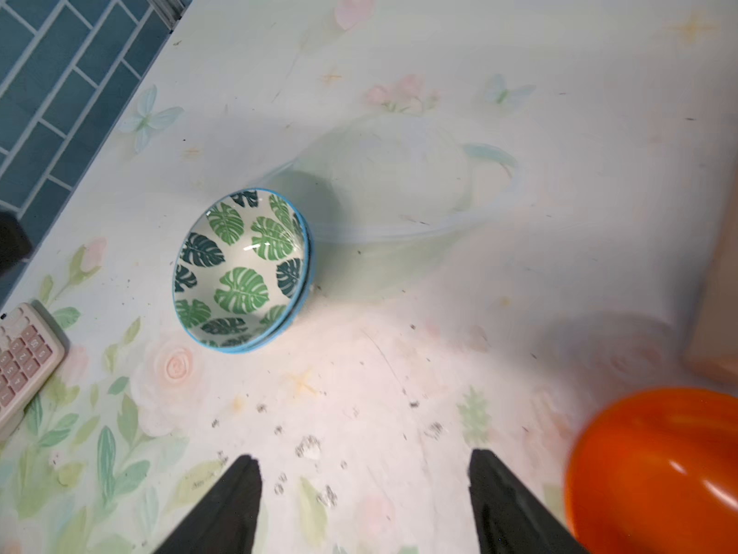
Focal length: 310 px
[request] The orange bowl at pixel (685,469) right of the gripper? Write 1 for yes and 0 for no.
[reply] 1
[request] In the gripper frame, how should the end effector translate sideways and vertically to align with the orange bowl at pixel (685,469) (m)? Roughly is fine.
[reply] Right by 0.19 m; down by 0.08 m
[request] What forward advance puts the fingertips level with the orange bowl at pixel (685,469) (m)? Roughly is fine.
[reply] Roughly 0.06 m
